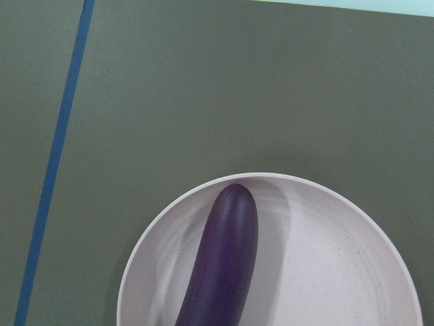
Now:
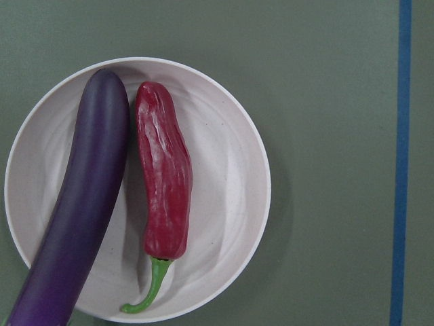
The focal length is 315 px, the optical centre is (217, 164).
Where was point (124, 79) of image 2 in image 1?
[251, 190]
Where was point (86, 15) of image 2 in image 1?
[211, 108]
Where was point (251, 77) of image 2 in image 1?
[395, 197]
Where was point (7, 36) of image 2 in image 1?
[128, 123]
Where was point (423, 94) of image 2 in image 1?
out of view
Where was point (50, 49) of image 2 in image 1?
[170, 141]
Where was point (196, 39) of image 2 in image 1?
[331, 145]
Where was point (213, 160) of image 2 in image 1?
[342, 291]
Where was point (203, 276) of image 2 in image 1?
out of view
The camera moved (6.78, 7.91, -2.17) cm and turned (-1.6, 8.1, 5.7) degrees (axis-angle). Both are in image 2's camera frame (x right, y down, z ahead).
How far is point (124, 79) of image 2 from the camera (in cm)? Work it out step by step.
Match in image 1: (251, 190)
Lens distortion: small
Without the rotation = (251, 190) rotated by (1.6, -8.1, -5.7) degrees = (208, 180)
Shift in y = 180 - 79 = 101 px
Pixels from centre = 180 - 164 = 16 px
Depth = (focal length * move down - pixels from centre * move ahead) / shift = (315 * 7.91 - 16 * (-2.17)) / 101 = (2491.65 - (-34.72)) / 101 = 2526.37 / 101 = 25.0 cm
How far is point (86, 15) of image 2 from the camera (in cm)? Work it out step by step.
Match in image 1: (211, 108)
Lens distortion: small
Without the rotation = (211, 108) rotated by (1.6, -8.1, -5.7) degrees = (160, 101)
Shift in y = 101 - 15 = 86 px
Pixels from centre = 101 - 164 = -63 px
Depth = (focal length * move down - pixels from centre * move ahead) / shift = (315 * 7.91 - (-63) * (-2.17)) / 86 = (2491.65 - 136.71) / 86 = 2354.94 / 86 = 27.4 cm
